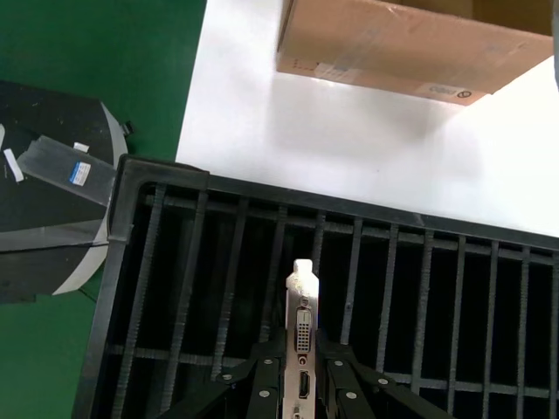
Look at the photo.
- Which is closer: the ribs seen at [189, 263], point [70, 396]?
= ribs seen at [189, 263]
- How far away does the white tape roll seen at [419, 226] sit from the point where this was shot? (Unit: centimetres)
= No white tape roll in view
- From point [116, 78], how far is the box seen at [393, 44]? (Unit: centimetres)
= 99.7
